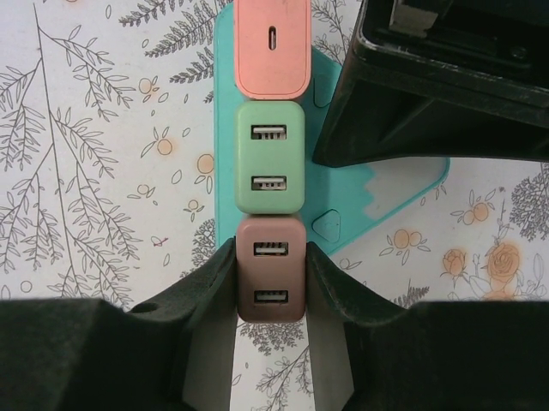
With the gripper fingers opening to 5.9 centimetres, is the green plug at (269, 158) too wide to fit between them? No
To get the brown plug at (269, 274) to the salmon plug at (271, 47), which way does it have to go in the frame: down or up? Up
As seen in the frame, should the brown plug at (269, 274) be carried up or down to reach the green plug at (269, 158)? Up
